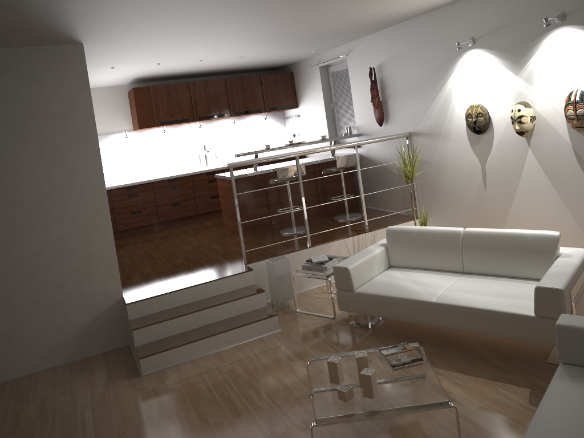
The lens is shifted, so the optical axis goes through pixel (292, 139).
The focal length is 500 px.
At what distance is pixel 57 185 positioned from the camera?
14.5ft

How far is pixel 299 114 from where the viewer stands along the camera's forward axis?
872 cm

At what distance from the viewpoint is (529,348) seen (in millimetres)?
3557

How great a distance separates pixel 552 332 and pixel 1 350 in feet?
14.0

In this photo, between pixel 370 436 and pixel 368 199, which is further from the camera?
pixel 368 199

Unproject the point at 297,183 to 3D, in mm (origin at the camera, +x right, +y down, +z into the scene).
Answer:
(82, 604, 6821)

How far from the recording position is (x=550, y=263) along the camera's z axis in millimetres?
3695

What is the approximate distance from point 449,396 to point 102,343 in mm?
3075

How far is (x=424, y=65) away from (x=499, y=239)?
2346mm

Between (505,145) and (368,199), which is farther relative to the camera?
(368,199)

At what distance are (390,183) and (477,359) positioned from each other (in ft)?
10.5

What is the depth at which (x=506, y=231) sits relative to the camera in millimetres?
3951

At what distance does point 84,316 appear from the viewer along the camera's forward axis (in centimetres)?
449

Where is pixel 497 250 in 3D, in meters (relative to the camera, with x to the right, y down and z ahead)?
(1.63, 0.88, 3.95)

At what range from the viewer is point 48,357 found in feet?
14.3

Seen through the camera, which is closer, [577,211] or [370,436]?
[370,436]

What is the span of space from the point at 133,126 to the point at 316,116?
9.73 feet

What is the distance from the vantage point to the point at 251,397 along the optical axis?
344 cm

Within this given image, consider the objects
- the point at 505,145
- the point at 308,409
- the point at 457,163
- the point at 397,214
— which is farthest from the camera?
the point at 397,214

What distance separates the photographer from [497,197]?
496 cm

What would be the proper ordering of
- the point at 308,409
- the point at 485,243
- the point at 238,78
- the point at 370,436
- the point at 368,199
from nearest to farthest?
1. the point at 370,436
2. the point at 308,409
3. the point at 485,243
4. the point at 368,199
5. the point at 238,78

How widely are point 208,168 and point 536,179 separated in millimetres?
5159

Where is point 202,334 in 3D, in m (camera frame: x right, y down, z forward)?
(-0.76, 1.66, 4.24)
